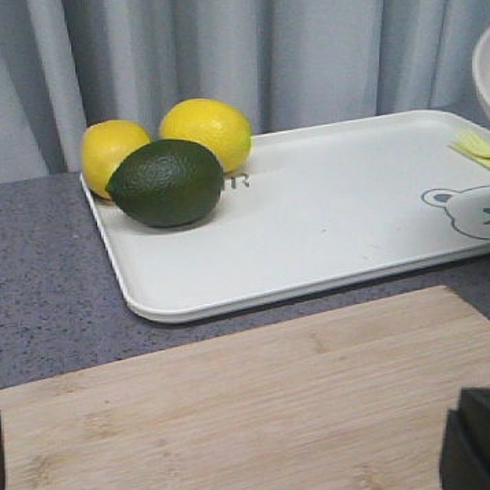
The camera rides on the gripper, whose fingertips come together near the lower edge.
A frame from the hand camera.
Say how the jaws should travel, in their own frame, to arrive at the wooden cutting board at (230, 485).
Right: 1 centimeter, down: 11 centimeters, forward: 14 centimeters.

